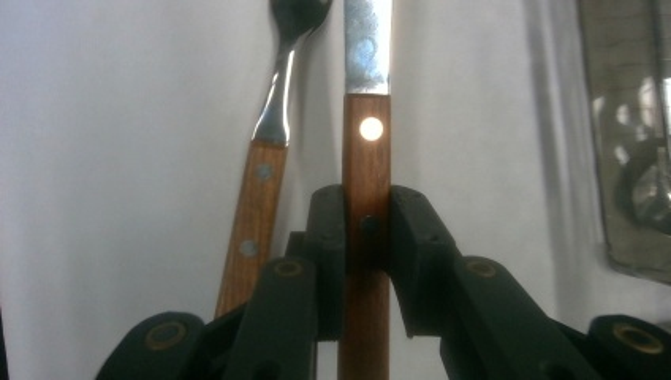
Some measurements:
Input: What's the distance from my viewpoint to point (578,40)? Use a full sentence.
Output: Point (578,40) is at a depth of 148 millimeters.
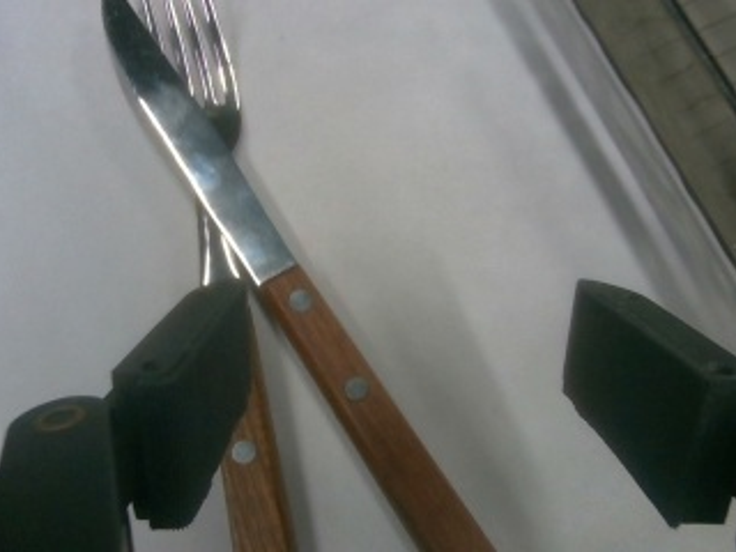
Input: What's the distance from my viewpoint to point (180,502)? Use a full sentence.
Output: Point (180,502) is at a depth of 63 millimeters.
